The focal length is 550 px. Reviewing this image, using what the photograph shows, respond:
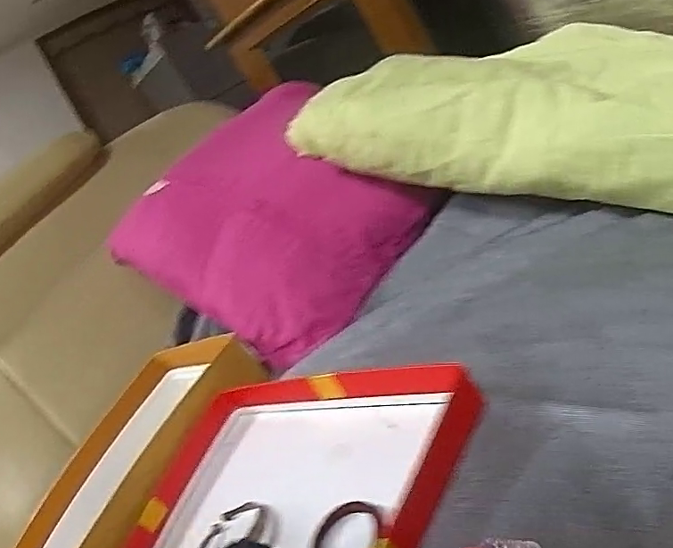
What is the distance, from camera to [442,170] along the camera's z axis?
0.497 metres

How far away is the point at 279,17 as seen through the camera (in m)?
1.014

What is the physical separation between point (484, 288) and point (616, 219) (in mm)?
130

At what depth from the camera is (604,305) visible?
33.6cm

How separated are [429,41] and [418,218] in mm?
508

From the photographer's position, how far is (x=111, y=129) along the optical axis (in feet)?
13.522

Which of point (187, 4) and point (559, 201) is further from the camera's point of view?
point (187, 4)

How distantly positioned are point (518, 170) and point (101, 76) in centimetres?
454.7

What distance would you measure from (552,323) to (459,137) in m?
0.203

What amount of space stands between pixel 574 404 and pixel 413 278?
0.264 meters

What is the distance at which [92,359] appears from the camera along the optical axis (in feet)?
2.198

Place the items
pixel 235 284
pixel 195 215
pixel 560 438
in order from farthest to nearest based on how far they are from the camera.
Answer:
pixel 195 215 → pixel 235 284 → pixel 560 438

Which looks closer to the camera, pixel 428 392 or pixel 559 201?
pixel 428 392

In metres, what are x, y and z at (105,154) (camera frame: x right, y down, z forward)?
(-0.439, -0.247, 0.964)

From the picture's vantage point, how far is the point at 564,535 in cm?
20.6

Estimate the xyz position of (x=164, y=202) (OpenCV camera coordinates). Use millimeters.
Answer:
(-215, -99, 664)

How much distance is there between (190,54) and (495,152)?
4.250m

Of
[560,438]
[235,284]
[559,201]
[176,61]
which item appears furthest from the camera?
[176,61]

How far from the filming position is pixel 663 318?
11.52 inches

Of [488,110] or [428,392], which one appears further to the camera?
[488,110]

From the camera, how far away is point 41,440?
0.598 metres

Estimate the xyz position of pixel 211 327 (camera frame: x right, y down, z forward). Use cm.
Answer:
(-15.7, 5.9, 67.5)

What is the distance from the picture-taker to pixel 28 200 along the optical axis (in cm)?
81.6
